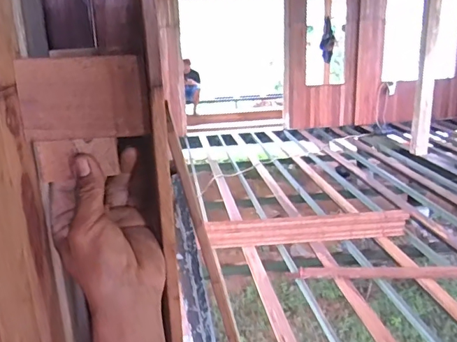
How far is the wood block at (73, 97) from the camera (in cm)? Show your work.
Endpoints: (18, 100), (142, 94)
Physical size ≈ 9.8 cm
Size in the image = √((142 − 18)² + (100 − 94)²) = 124 px
Focal length ≈ 470 px
Depth = focal length × physical size / size in the image = 470 × 9.8 / 124 = 37.1 cm
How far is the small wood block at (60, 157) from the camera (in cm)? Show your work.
Endpoints: (37, 164), (117, 155)
Physical size ≈ 6.8 cm
Size in the image = √((117 − 37)² + (164 − 155)²) = 81 px
Depth = focal length × physical size / size in the image = 470 × 6.8 / 81 = 39.5 cm
